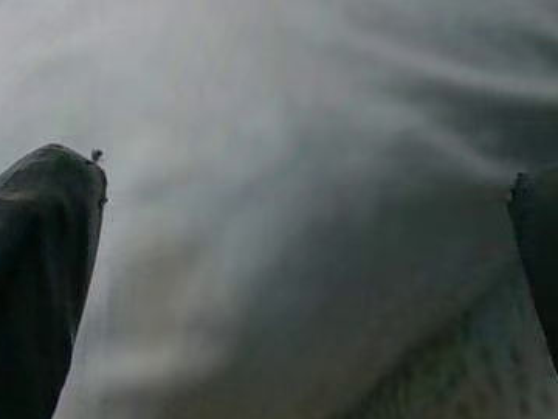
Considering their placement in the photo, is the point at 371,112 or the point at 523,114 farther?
the point at 523,114

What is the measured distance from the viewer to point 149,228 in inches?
5.98

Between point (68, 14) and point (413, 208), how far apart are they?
130 millimetres

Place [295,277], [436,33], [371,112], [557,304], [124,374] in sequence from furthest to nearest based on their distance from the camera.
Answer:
1. [436,33]
2. [371,112]
3. [295,277]
4. [124,374]
5. [557,304]

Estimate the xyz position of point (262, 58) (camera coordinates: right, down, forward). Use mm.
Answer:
(-5, -49, 199)

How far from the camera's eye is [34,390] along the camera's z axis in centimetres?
7.7

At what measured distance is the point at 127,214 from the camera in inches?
6.02

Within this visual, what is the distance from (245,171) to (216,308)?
0.127 feet

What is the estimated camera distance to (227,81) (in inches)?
7.39

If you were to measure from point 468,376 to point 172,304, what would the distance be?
0.201 m

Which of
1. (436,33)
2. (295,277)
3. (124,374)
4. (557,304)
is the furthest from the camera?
(436,33)

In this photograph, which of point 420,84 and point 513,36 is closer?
point 420,84

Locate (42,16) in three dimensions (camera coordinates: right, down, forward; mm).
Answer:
(-80, -65, 205)

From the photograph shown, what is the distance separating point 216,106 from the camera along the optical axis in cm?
18.0

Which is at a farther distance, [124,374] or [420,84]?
[420,84]

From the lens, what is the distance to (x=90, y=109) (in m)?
0.175

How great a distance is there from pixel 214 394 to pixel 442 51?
158 mm

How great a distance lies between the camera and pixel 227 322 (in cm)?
15.2

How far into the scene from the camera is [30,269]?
71 millimetres

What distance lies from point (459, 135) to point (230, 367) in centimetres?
12.4

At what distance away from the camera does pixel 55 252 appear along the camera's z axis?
7.9 cm

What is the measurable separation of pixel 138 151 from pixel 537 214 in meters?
0.104

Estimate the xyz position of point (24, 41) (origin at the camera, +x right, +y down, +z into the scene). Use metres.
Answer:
(-0.083, -0.055, 0.198)
